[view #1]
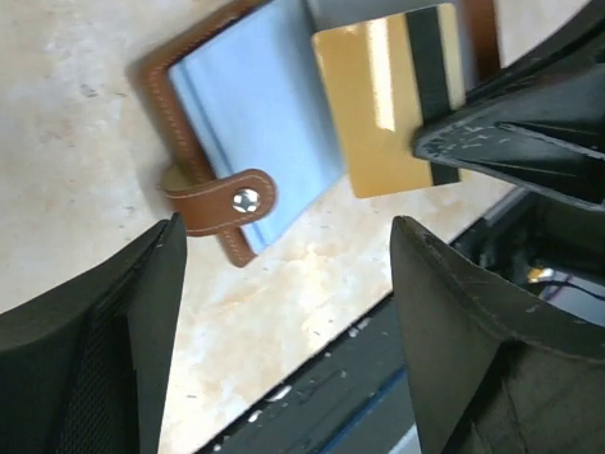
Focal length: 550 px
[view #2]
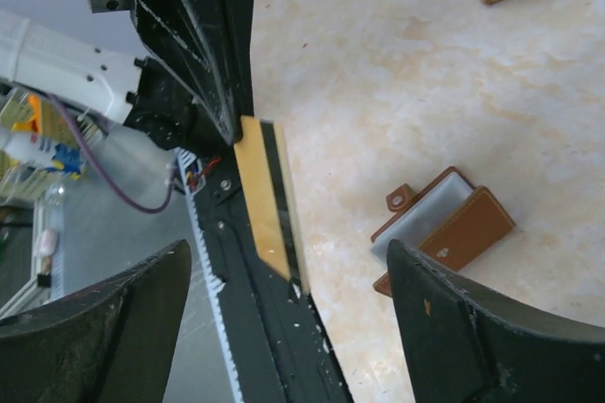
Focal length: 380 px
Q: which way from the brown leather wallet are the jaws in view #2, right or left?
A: left
